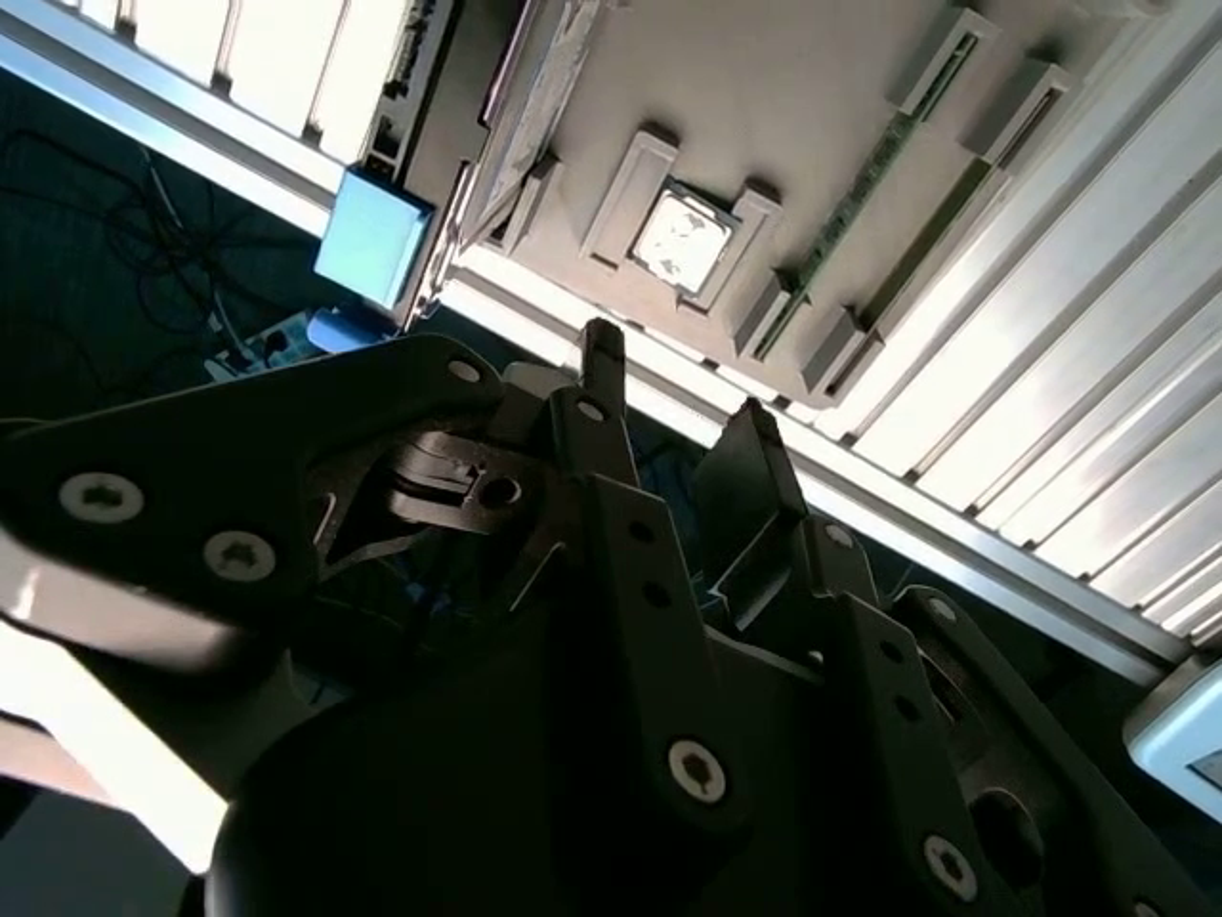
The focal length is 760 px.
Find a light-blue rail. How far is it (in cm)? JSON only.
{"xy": [373, 237], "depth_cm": 17.0}
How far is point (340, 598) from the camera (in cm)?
161.6
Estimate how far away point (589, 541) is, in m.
0.088
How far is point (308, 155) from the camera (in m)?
0.317
